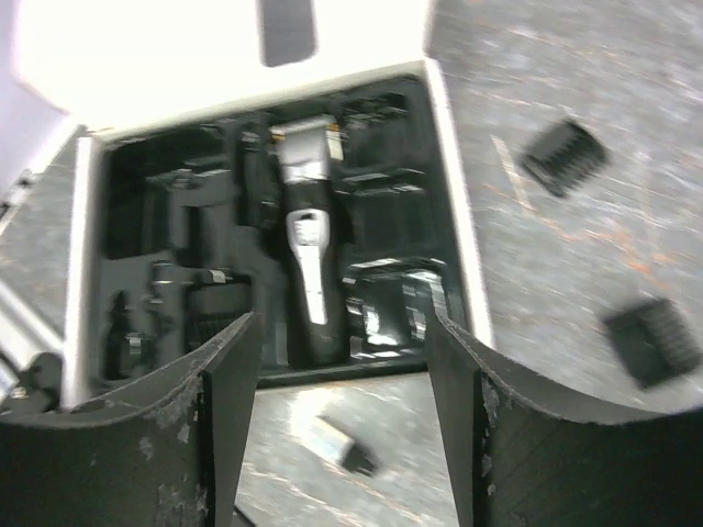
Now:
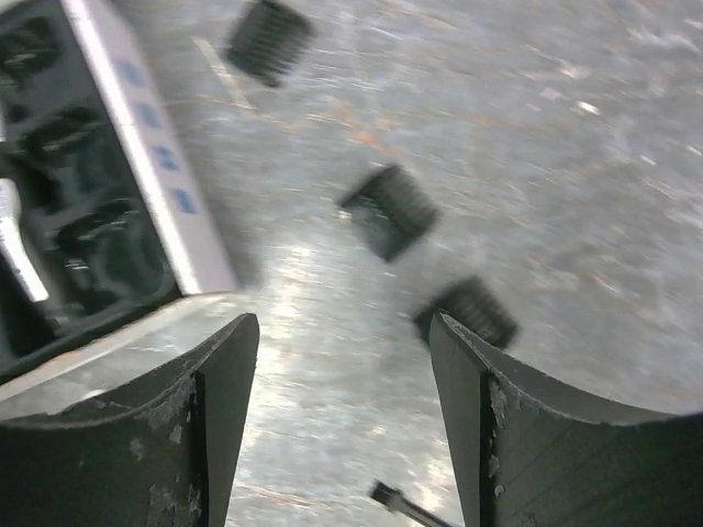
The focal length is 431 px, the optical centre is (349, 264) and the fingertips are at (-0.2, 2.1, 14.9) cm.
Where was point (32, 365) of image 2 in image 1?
[299, 380]
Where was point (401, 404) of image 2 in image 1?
out of view
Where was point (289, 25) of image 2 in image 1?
[588, 149]
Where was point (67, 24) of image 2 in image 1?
[427, 107]
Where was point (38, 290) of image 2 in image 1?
[320, 314]
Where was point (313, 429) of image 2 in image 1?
out of view
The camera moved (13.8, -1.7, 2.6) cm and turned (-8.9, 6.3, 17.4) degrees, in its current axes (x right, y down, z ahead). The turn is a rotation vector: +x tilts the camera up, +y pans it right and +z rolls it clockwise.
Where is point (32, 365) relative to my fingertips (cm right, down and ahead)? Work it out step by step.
Match in image 1: (299, 380)
Lens distortion: small
Corrected for the turn = (299, 380) rotated by (8.9, -6.3, -17.4) degrees = (280, 329)
Shift in x = 280 − 32 = 248 px
Pixels from centre = 280 − 349 = -69 px
Depth = (focal length × move right − pixels from centre × move ahead) / shift = (431 × 13.8 − (-69) × 2.6) / 248 = (5947.8 − (-179.4)) / 248 = 6127.2 / 248 = 24.7 cm
Right of the camera ≈ -18.4 cm
Down from the camera ≈ 5.8 cm
From the fingertips = (right, down, depth) − fingertips = (-18.4, 5.8, 24.7) − (-0.2, 2.1, 14.9) = (-18.2, 3.7, 9.8) cm
Would the fingertips close on that exact spot? no
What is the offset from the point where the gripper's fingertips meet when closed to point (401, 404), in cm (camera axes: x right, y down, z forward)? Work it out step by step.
Match in image 1: out of view, so can't triangulate
Depth ≈ 26.6 cm
Right of the camera = (x − centre x) × depth / focal length = (401 − 349) × 26.6 / 431 = 3.2 cm
Down from the camera = (y − centre y) × depth / focal length = (404 − 264) × 26.6 / 431 = 8.6 cm
From the fingertips = (right, down, depth) − fingertips = (3.2, 8.6, 26.6) − (-0.2, 2.1, 14.9) = (3.4, 6.5, 11.7) cm
Would the fingertips close on that exact spot? no
